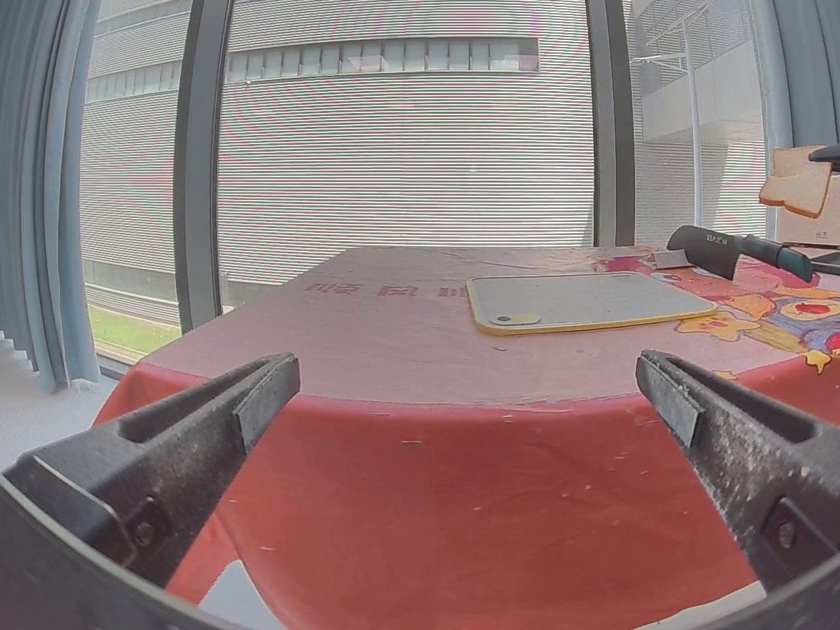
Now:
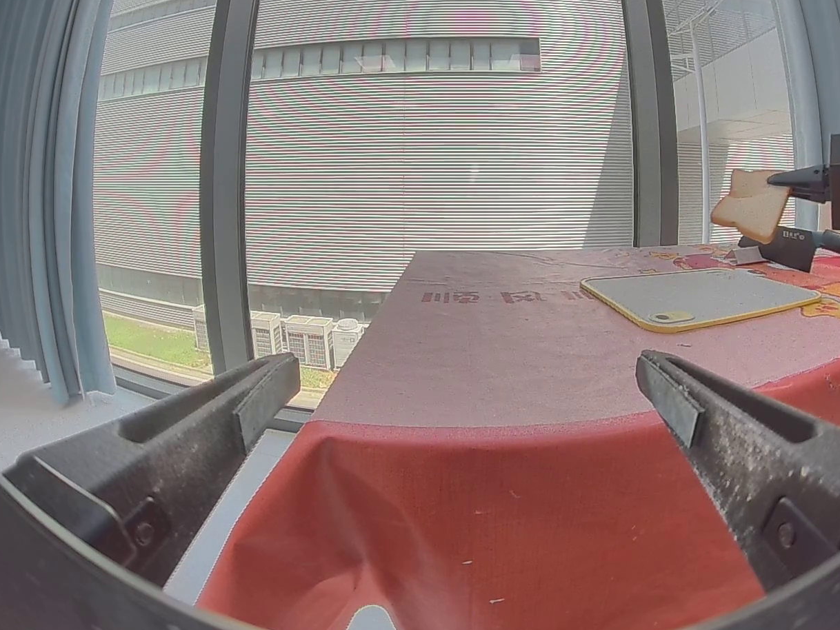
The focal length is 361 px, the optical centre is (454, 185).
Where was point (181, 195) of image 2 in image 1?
[160, 193]
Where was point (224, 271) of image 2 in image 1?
[196, 268]
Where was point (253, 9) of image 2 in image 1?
[227, 14]
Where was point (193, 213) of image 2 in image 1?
[170, 210]
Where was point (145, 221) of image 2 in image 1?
[127, 218]
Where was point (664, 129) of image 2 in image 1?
[622, 129]
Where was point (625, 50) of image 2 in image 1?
[589, 50]
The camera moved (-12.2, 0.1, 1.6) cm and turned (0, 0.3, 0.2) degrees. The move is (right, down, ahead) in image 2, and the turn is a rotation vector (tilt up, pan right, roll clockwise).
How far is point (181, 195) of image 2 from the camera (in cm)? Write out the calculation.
Match in image 1: (160, 193)
Lens distortion: too large to triangulate
Estimated depth ≈ 97.4 cm
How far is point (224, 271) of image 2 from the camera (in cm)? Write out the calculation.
Match in image 1: (196, 268)
Lens distortion: too large to triangulate
Estimated depth ≈ 89.9 cm
